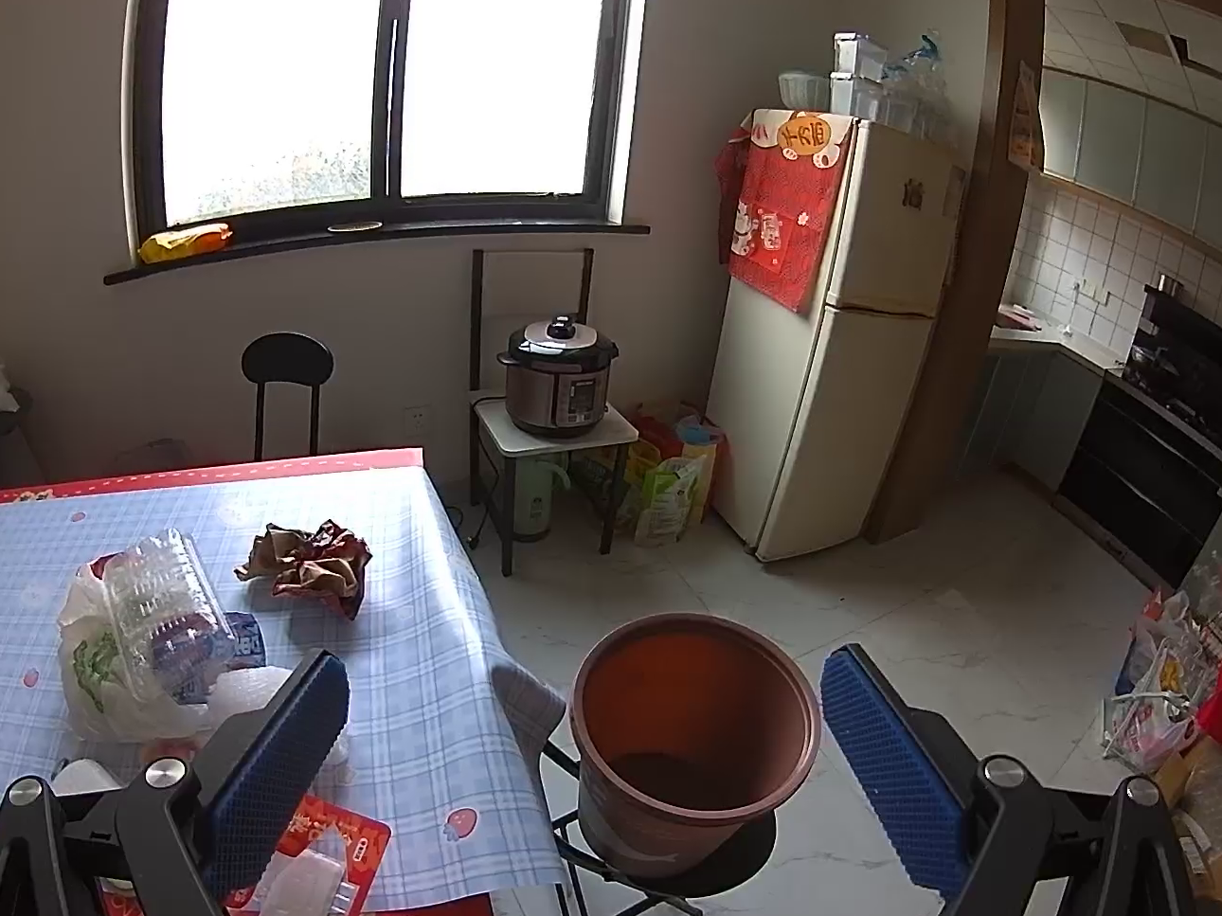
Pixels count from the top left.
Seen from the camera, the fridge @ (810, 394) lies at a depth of 147.7 centimeters.
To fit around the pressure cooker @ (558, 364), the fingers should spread 27.0 centimeters.
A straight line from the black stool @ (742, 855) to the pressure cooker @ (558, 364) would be 111.0 centimeters long.
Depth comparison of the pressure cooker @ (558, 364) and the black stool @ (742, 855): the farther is the pressure cooker.
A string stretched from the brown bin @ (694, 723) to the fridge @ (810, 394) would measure 106.9 centimeters.
